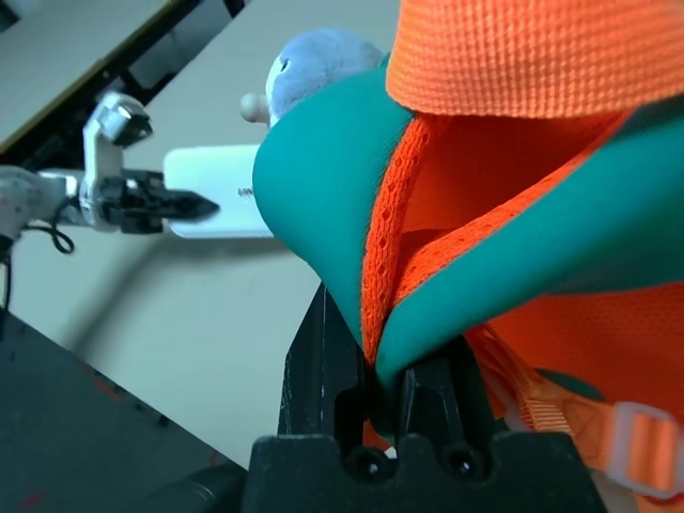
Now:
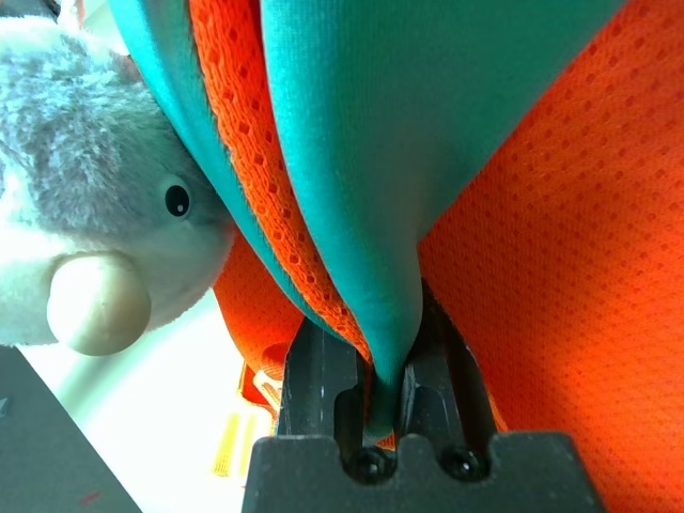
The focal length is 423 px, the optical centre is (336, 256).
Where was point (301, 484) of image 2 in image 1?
on the gripper
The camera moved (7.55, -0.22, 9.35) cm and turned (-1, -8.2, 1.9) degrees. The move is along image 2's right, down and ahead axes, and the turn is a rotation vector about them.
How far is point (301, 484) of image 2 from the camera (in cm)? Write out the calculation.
In image 1: it moves with the camera, so can't triangulate
Depth ≈ 5.8 cm
